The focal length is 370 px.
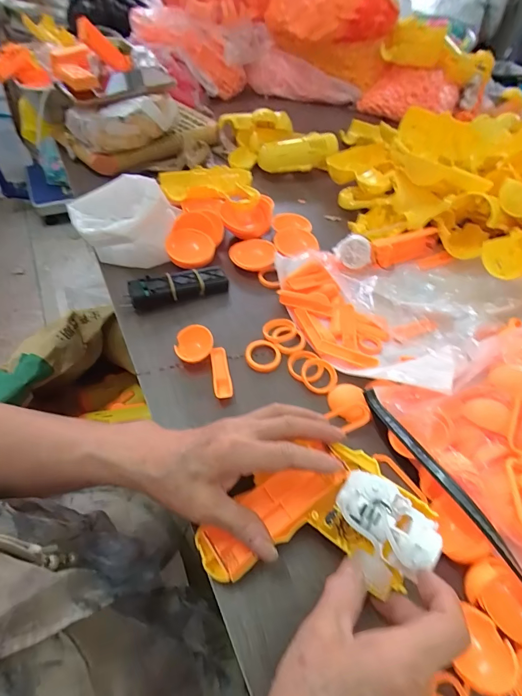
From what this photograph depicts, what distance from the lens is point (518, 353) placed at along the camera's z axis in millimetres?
337

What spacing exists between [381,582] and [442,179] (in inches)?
18.30

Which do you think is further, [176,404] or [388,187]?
[388,187]

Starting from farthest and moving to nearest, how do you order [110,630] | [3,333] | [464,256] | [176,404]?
1. [3,333]
2. [464,256]
3. [176,404]
4. [110,630]

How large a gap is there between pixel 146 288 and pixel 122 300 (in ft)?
0.094

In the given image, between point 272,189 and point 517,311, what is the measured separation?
16.03 inches

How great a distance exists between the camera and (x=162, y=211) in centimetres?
42.0

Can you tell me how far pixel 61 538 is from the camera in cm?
26.4

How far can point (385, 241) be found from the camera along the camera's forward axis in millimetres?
461

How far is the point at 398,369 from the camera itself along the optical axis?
335 millimetres

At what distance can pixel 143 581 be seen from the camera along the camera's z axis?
29.4 centimetres

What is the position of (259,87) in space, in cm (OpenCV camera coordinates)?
(-0.4, -61.0, 86.4)

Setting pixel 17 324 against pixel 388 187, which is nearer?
pixel 388 187

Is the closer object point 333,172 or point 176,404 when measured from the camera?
point 176,404

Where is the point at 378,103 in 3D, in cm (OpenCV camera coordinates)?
(26.6, -55.0, 83.2)

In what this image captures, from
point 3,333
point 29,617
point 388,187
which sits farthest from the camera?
point 3,333

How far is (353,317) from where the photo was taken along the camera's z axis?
0.407 m

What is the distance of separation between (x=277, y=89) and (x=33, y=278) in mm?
1158

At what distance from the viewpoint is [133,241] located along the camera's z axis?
0.411 m

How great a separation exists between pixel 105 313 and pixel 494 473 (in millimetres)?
545

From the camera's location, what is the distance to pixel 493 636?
227mm

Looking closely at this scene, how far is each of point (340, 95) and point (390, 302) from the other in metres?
0.742

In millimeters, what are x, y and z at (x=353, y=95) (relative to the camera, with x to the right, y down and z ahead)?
(223, -608, 889)
